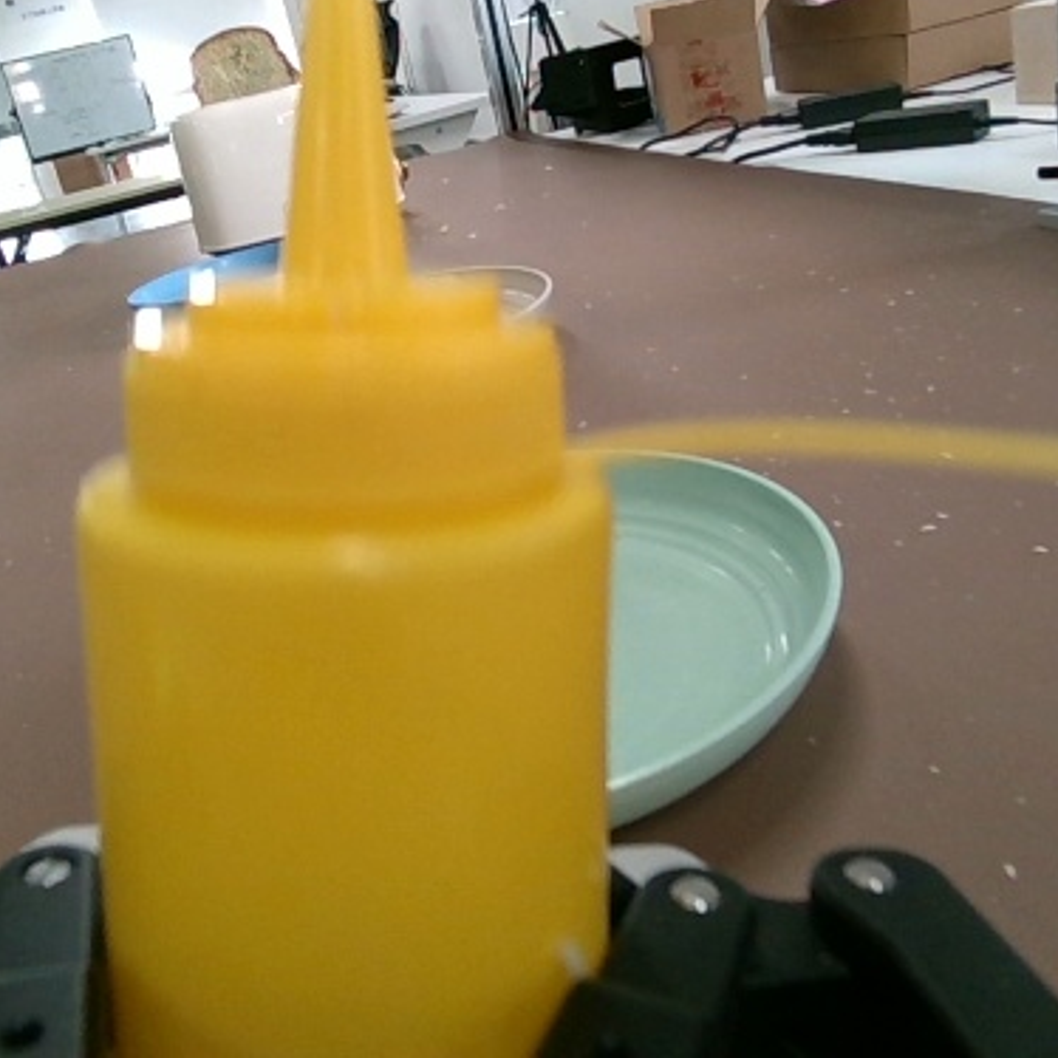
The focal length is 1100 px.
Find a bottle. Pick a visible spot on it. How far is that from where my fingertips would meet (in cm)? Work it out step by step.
Where the fingertips would meet: pixel (365, 782), depth: about 16.4 cm
Bottle: pixel (346, 550), depth: about 8.5 cm
Forward = object depth - fingertip depth = 8.5 - 16.4 = -7.9 cm
Right of the fingertips: about 0.4 cm
Down from the fingertips: about -4.7 cm
Total distance = sqrt(forward^2 + right^2 + down^2) = sqrt((-7.9)^2 + 0.4^2 + (-4.7)^2) = 9.2 cm
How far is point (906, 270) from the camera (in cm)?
61.7
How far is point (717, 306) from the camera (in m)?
0.63
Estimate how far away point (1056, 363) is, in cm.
45.3
